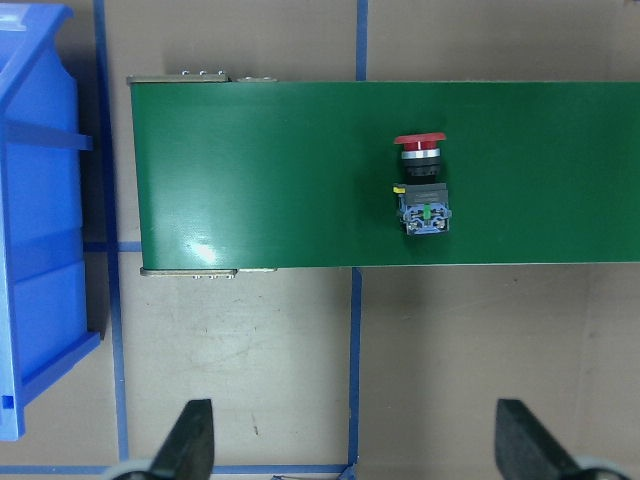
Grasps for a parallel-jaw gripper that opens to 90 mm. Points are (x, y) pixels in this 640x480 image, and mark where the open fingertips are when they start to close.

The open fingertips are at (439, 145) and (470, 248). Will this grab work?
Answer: No

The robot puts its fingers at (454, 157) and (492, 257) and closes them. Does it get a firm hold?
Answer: No

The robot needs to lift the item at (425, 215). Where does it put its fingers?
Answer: [[388, 247], [462, 168]]

